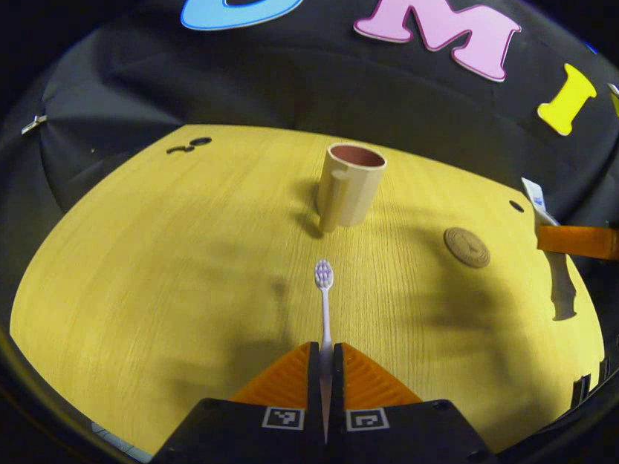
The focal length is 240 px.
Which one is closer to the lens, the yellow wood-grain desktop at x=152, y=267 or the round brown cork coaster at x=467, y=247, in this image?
Going with the yellow wood-grain desktop.
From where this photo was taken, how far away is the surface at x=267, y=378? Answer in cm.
Around 9.0 centimetres.
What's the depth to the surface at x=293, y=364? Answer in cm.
Its depth is about 10.4 centimetres.
